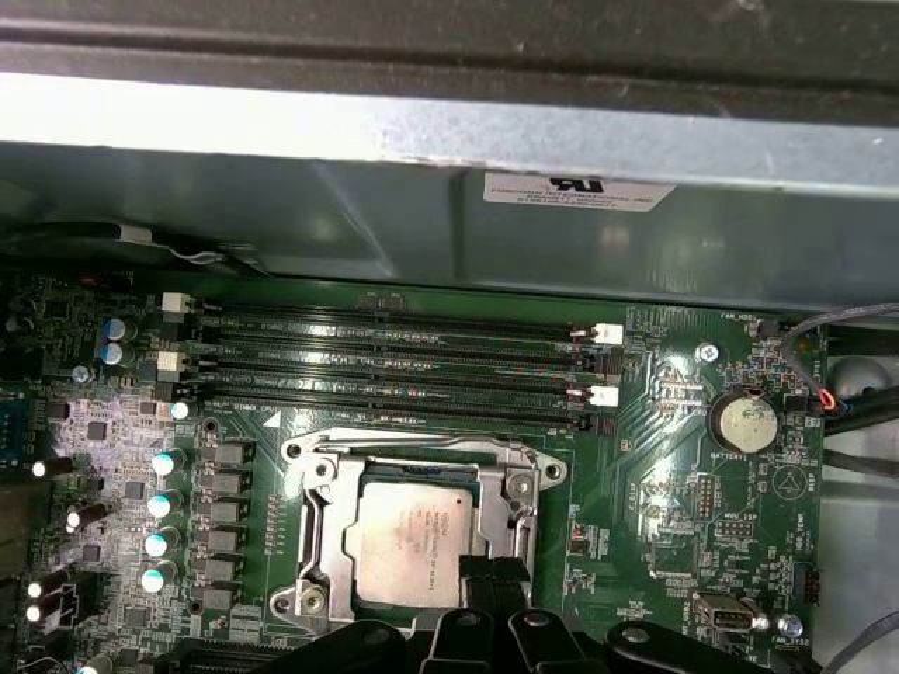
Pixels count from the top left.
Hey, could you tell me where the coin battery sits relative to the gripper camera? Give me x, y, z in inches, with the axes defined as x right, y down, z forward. [4.0, 1.1, 7.6]
